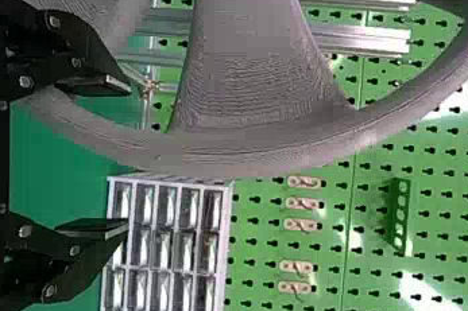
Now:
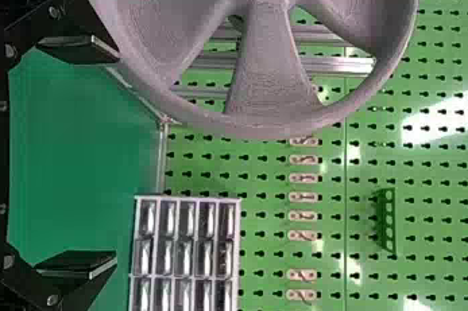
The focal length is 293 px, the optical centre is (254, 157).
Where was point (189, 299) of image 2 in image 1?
[167, 294]
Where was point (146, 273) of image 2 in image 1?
[119, 264]
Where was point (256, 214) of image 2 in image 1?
[250, 199]
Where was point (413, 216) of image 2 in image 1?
[428, 210]
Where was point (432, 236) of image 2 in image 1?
[446, 233]
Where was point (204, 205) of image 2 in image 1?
[186, 191]
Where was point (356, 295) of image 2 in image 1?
[355, 291]
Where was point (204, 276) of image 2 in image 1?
[183, 271]
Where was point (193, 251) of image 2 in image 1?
[172, 242]
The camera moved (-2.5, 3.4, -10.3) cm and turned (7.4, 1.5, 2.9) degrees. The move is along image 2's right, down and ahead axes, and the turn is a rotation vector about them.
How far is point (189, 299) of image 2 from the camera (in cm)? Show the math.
In image 1: (167, 294)
Lens distortion: small
With the camera's turn undone = (167, 294) rotated by (-7.4, -1.5, -2.9) degrees = (160, 350)
Shift in y = 350 − 299 = 51 px
Pixels from centre = 350 − 157 = 193 px
Depth = (focal length × move down − pixels from centre × move ahead) / shift = (293 × 3.4 − 193 × (-10.3)) / 51 = (996.2 − (-1987.9)) / 51 = 2984.1 / 51 = 58.5 cm
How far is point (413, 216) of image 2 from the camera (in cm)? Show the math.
In image 1: (428, 210)
Lens distortion: small
With the camera's turn undone = (428, 210) rotated by (-7.4, -1.5, -2.9) degrees = (426, 240)
Shift in y = 240 − 216 = 24 px
Pixels from centre = 240 − 157 = 83 px
Depth = (focal length × move down − pixels from centre × move ahead) / shift = (293 × 3.4 − 83 × (-10.3)) / 24 = (996.2 − (-854.9)) / 24 = 1851.1 / 24 = 77.1 cm
